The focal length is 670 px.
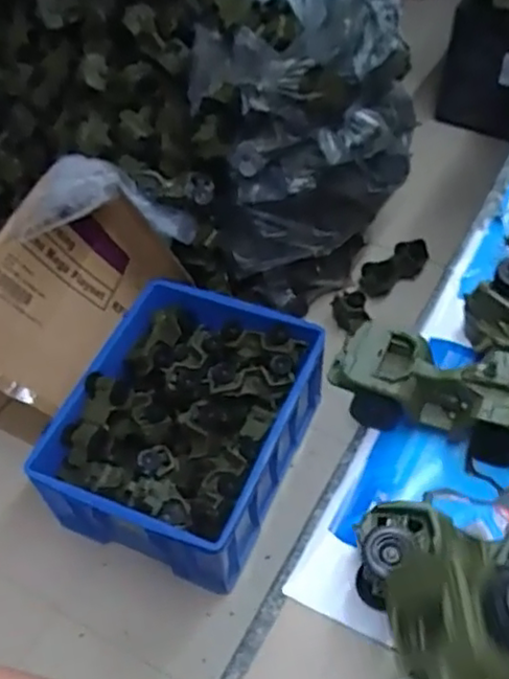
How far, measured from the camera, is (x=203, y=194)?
1407 millimetres

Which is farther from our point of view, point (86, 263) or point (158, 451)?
point (86, 263)

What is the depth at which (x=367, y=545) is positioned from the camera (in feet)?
1.658

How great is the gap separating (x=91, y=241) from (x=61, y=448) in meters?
0.454

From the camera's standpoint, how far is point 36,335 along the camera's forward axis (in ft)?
4.303

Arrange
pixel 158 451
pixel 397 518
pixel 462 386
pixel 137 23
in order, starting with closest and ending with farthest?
pixel 397 518, pixel 462 386, pixel 158 451, pixel 137 23

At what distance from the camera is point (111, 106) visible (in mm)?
1544

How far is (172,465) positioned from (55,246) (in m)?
0.501

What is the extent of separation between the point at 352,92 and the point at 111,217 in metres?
0.540

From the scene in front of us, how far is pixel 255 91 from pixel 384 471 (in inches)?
35.55

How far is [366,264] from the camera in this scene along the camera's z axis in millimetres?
1721

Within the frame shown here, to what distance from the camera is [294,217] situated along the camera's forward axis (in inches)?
59.89

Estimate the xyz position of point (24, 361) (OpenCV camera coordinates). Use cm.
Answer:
(-43.5, 4.6, 126.8)

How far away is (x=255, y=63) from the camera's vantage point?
1.330m

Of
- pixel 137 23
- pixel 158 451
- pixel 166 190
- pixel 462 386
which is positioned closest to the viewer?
pixel 462 386

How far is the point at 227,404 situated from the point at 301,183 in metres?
0.489

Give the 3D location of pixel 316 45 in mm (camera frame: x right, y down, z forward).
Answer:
(115, -541, 1343)

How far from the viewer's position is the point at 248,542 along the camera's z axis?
129.6cm

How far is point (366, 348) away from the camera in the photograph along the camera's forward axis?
629 millimetres

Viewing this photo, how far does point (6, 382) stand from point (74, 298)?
0.244m

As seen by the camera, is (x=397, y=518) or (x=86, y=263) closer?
(x=397, y=518)

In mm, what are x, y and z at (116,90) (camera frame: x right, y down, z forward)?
(-299, -528, 1525)

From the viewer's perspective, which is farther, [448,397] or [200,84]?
[200,84]
